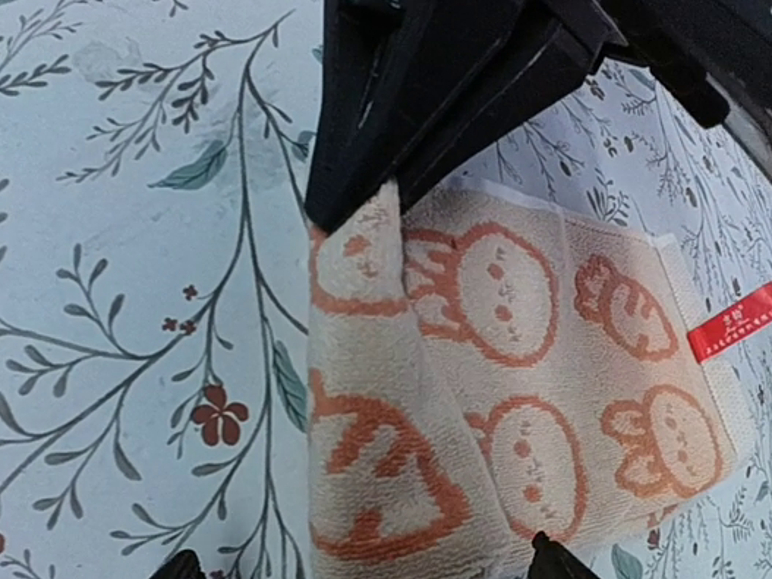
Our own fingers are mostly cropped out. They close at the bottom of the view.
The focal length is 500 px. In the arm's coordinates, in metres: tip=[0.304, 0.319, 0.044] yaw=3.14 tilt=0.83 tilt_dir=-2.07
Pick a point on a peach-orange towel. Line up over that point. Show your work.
Peach-orange towel: pixel (509, 381)
Spot straight below the gripper: (369, 574)
Error right in the image ≈ 0.063 m
Error up in the image ≈ 0.046 m
Image right, in the arm's axes = (cos(yaw), sin(yaw)) = (cos(3.14), sin(3.14)) = (-1.000, 0.002)
Image up, in the arm's axes = (-sin(yaw), cos(yaw)) = (-0.002, -1.000)
Move = error right * image right + error up * image up = 0.063 * (-1.000, 0.002) + 0.046 * (-0.002, -1.000) = (-0.063, -0.046) m
Goal = tip + move = (0.304, 0.319) + (-0.063, -0.046) = (0.241, 0.273) m
Distance to move = sqrt((-0.063)^2 + (-0.046)^2) = 0.078 m
Lined up before the move (within 0.02 m)? 0.078 >= 0.02, so no
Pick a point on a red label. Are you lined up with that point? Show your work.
Red label: pixel (759, 308)
Spot straight below the gripper: (369, 574)
Error right in the image ≈ 0.162 m
Error up in the image ≈ 0.067 m
Image right, in the arm's axes = (cos(yaw), sin(yaw)) = (cos(3.14), sin(3.14)) = (-1.000, 0.002)
Image up, in the arm's axes = (-sin(yaw), cos(yaw)) = (-0.002, -1.000)
Move = error right * image right + error up * image up = 0.162 * (-1.000, 0.002) + 0.067 * (-0.002, -1.000) = (-0.162, -0.067) m
Goal = tip + move = (0.304, 0.319) + (-0.162, -0.067) = (0.142, 0.252) m
Distance to move = sqrt((-0.162)^2 + (-0.067)^2) = 0.175 m
Lined up (within 0.02 m)? 0.175 >= 0.02, so no
